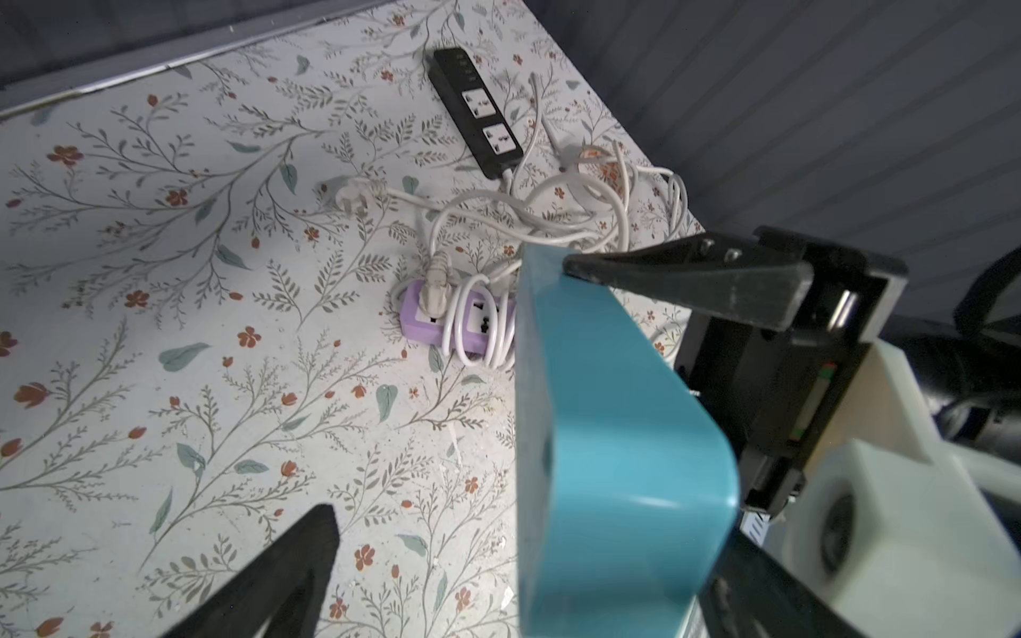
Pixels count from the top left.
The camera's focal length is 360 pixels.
The black power strip at (x=485, y=121) — how wide is it in reality?
A: 0.058m
B: 0.124m
C: 0.039m
D: 0.085m
A
Give me the longest visible dimension of the black power strip at (x=485, y=121).
A: 0.042m
B: 0.084m
C: 0.021m
D: 0.165m
D
What's the depth of the white plug at (x=351, y=195) in this frame?
A: 0.105m
B: 0.352m
C: 0.192m
D: 0.057m
B
For the black power strip at (x=485, y=121) and the purple power strip at (x=426, y=326), which is farther from the camera?
A: the black power strip
B: the purple power strip
A
